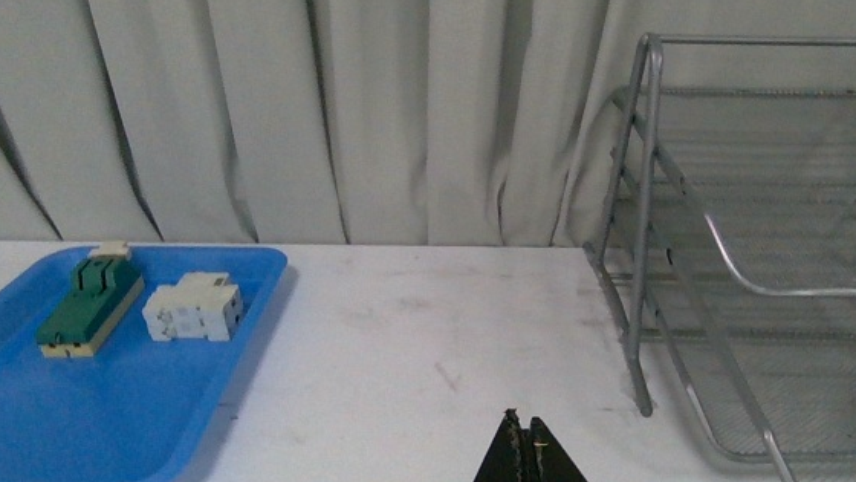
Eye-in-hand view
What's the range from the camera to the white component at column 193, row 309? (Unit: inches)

Approx. 21 in

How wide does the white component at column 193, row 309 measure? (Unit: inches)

Approx. 3 in

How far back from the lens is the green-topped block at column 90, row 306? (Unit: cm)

Approx. 55 cm

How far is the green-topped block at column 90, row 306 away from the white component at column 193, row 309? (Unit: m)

Approx. 0.10 m

